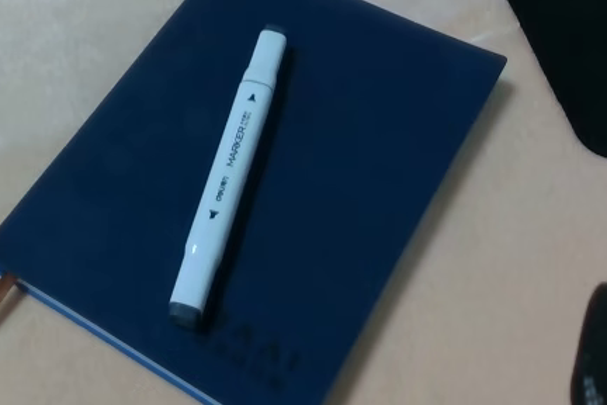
Is the notebook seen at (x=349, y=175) within a radius of 0.4 m around the gripper fingertips? Answer: yep
